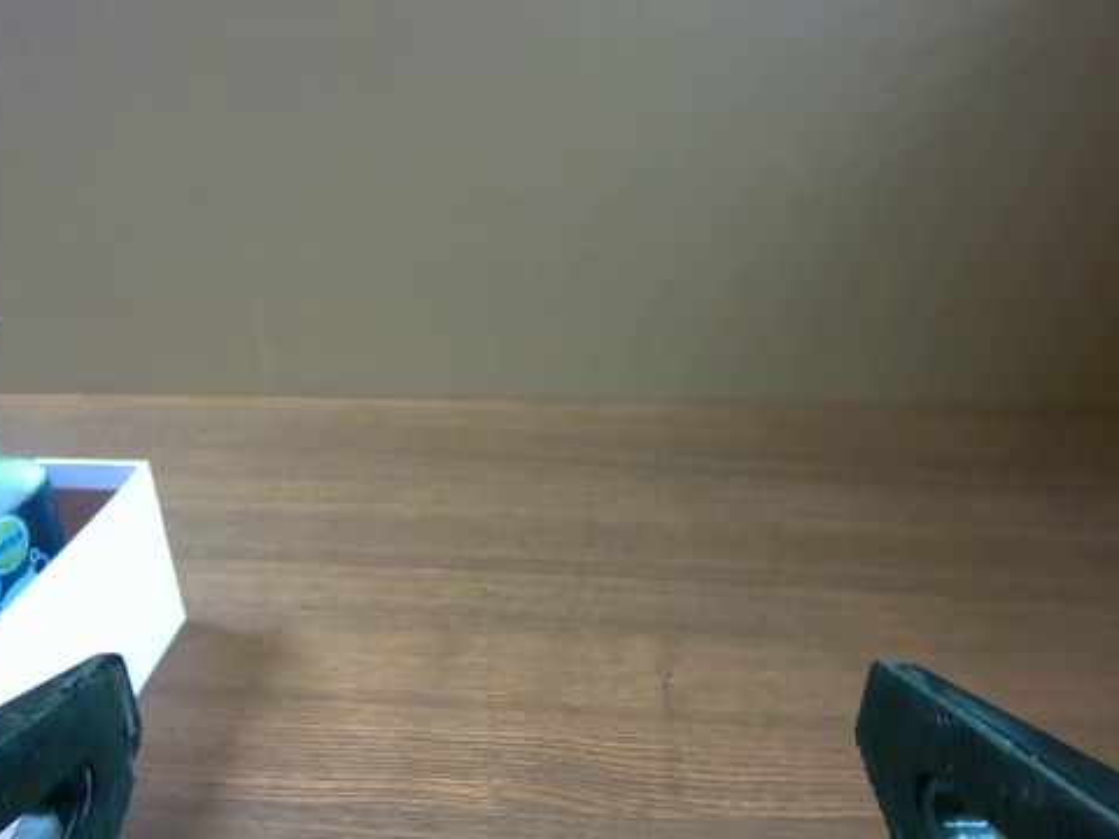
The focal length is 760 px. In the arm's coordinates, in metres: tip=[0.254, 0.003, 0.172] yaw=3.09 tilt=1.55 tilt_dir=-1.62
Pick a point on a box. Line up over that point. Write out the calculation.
Box: at (101, 602)
Spot straight below the gripper: below the picture
Error right in the picture ≈ -0.170 m
Error up in the picture ≈ 0.174 m
Picture right, in the arm's axes = (cos(yaw), sin(yaw)) = (cos(3.09), sin(3.09)) = (-0.999, 0.052)
Picture up, in the arm's axes = (-sin(yaw), cos(yaw)) = (-0.052, -0.999)
Move = error right × picture right + error up × picture up = -0.170 × (-0.999, 0.052) + 0.174 × (-0.052, -0.999) = (0.161, -0.183) m
Target = tip + move = (0.254, 0.003) + (0.161, -0.183) = (0.415, -0.180) m
Length of the move = √(0.161² + (-0.183)²) = 0.244 m
Lined up before the move (within 0.02 m)? 0.244 ≥ 0.02, so no
